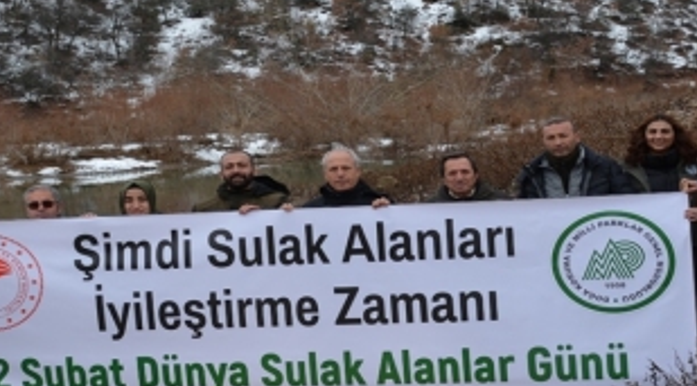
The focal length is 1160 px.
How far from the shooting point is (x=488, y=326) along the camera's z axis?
21.4 feet

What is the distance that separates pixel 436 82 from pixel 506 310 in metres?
32.2

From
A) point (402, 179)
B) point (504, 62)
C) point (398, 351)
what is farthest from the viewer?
point (504, 62)

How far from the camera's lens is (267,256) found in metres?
6.74

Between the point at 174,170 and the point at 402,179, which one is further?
the point at 174,170

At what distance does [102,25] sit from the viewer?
6442 cm

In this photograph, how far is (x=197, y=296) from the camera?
268 inches

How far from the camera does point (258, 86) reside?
145ft

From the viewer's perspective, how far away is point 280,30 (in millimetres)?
64202

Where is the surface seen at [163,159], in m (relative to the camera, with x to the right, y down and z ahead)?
(-5.72, -1.04, 35.95)

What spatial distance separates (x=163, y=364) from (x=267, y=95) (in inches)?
1308

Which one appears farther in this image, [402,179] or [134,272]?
[402,179]

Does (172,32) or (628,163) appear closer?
(628,163)

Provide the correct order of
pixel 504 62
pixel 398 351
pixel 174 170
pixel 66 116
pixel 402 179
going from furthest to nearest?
pixel 504 62 → pixel 66 116 → pixel 174 170 → pixel 402 179 → pixel 398 351

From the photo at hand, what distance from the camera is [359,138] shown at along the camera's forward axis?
32123mm

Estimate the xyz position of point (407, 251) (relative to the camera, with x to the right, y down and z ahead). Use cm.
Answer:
(33, 33, 657)

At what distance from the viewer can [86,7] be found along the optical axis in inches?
2604

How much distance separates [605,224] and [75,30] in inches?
2347

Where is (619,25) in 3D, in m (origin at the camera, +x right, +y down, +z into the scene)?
(15.12, -9.31, 65.14)

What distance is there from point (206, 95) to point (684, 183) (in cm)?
3900

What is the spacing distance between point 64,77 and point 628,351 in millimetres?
54550

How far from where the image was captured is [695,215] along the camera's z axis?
20.2ft

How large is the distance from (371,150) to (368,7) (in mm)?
37427
